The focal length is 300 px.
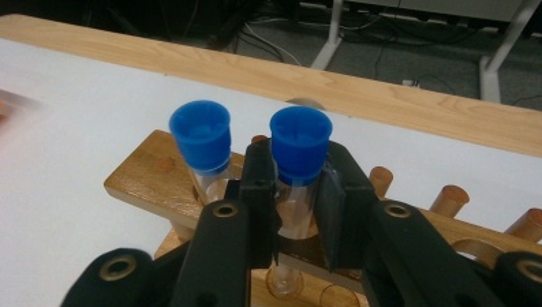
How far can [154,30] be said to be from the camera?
1.395m

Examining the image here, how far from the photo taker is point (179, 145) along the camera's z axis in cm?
8.0

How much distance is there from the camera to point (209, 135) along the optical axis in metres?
0.081

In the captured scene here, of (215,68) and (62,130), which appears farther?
(215,68)

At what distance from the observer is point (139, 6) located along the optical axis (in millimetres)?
1320

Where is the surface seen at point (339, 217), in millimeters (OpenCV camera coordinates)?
(17, 16, 74)

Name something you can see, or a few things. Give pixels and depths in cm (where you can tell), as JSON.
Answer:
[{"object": "wooden rack", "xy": [145, 182], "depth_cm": 11.7}, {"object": "clear tube", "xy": [296, 191]}]

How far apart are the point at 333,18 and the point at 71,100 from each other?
4.736ft

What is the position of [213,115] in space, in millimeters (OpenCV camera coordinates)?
(-16, -11, 83)

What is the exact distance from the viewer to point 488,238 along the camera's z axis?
83 millimetres

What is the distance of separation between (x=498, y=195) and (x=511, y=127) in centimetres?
11.7

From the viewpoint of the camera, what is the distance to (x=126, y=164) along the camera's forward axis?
12.3 cm

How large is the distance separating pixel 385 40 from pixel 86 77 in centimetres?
167.9

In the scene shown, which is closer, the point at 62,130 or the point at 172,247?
the point at 172,247

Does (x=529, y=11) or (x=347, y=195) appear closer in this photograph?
(x=347, y=195)

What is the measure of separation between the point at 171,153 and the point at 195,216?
35mm

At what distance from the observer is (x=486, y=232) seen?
0.279 feet

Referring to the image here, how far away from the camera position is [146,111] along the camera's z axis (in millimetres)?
280
